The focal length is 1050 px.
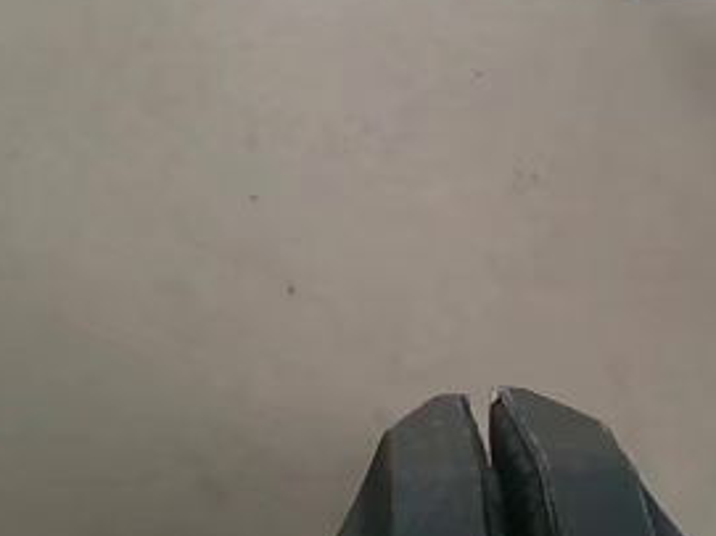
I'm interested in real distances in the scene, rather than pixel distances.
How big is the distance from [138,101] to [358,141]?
0.032 meters

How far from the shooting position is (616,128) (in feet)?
0.535

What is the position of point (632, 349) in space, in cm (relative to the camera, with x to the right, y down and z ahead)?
(3.5, 1.1, 13.2)

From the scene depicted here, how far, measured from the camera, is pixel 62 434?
4.50 inches

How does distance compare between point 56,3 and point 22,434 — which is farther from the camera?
point 56,3

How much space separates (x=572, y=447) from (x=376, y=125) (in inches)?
3.39

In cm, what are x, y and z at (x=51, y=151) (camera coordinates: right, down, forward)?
(-4.1, -1.6, 14.4)

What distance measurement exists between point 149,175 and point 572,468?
0.085 metres

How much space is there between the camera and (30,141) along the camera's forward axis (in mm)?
145

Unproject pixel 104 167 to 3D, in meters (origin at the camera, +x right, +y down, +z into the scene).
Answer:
(-0.034, -0.013, 0.144)

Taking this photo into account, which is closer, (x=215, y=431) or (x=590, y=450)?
(x=590, y=450)

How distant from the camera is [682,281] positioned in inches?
5.59

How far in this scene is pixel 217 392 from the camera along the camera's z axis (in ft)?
0.395

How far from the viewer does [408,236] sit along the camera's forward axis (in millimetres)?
141

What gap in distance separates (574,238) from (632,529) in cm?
8.0

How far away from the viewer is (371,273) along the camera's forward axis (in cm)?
13.6

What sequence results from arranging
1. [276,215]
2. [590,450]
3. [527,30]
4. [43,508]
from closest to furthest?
1. [590,450]
2. [43,508]
3. [276,215]
4. [527,30]

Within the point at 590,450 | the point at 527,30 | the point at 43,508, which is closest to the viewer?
the point at 590,450

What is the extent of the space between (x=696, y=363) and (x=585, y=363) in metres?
0.015

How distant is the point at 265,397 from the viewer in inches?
4.74

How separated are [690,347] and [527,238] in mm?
26

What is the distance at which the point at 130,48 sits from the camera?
16.2 centimetres

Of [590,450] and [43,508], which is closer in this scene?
[590,450]
